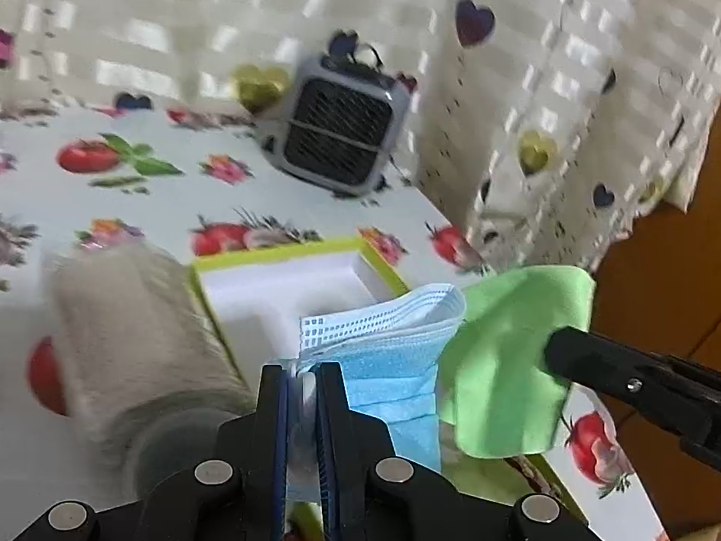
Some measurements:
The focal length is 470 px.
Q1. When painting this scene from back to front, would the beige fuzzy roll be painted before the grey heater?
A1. no

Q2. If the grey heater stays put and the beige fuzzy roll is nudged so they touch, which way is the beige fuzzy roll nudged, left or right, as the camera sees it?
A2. right

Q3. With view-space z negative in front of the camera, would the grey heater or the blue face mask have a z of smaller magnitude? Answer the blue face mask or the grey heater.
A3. the blue face mask

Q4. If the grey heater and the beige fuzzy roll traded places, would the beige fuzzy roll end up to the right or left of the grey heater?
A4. right

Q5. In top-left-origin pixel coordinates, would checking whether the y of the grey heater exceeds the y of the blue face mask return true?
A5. no

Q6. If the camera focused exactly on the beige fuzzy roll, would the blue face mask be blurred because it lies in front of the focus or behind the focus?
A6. in front of the focus

